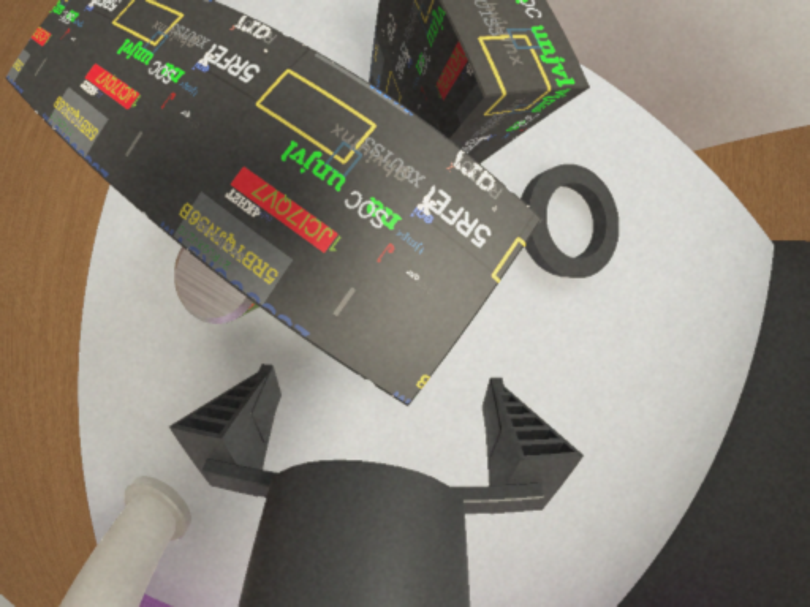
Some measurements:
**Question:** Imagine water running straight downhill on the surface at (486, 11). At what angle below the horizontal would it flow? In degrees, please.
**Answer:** 0 degrees

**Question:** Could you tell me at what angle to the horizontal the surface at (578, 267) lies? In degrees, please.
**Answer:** 0 degrees

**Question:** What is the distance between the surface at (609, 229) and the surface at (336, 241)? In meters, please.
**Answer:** 0.342 m

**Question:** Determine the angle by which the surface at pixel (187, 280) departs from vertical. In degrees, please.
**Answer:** 90 degrees

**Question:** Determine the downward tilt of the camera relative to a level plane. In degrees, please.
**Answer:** 79 degrees

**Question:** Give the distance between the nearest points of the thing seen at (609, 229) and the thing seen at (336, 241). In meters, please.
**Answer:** 0.118 m

